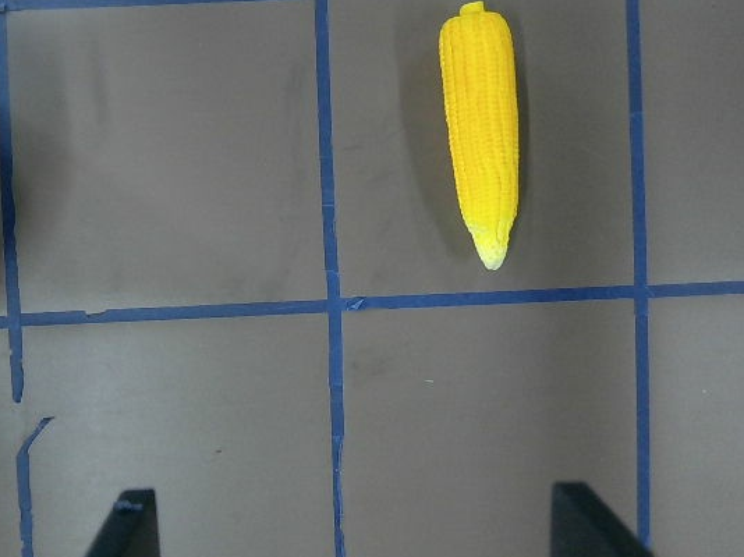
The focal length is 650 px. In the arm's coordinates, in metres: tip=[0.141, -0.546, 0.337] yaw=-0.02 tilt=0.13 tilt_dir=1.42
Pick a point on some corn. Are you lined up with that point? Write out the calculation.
Corn: pixel (474, 39)
Spot straight below the gripper: (315, 353)
Error right in the picture ≈ 0.113 m
Error up in the picture ≈ 0.218 m
Picture right, in the arm's axes = (cos(yaw), sin(yaw)) = (cos(-0.02), sin(-0.02)) = (1.000, -0.020)
Picture up, in the arm's axes = (-sin(yaw), cos(yaw)) = (0.020, 1.000)
Move = error right · picture right + error up · picture up = 0.113 · (1.000, -0.020) + 0.218 · (0.020, 1.000) = (0.117, 0.216) m
Target = tip + move = (0.141, -0.546) + (0.117, 0.216) = (0.258, -0.330) m
Distance to move = √(0.117² + 0.216²) = 0.246 m
Lined up (within 0.02 m)? 0.246 ≥ 0.02, so no
